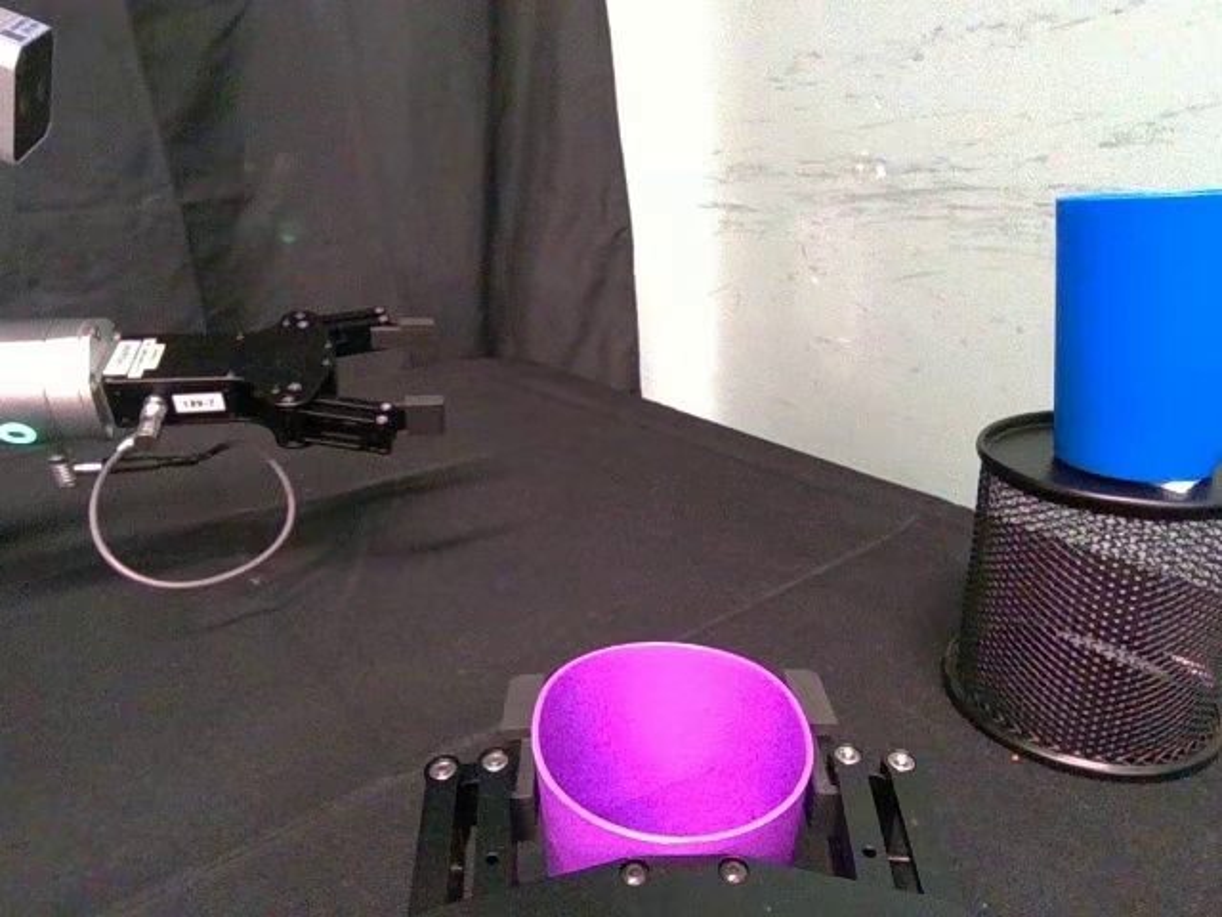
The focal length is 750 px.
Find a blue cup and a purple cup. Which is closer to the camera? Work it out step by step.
Blue cup: pixel (1138, 256), depth ~ 20.2 cm
Purple cup: pixel (673, 749), depth ~ 16.9 cm
Depths: 16.9 < 20.2
Closer: purple cup
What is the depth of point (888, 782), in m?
0.138
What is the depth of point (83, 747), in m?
0.282
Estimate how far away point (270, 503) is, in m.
0.500
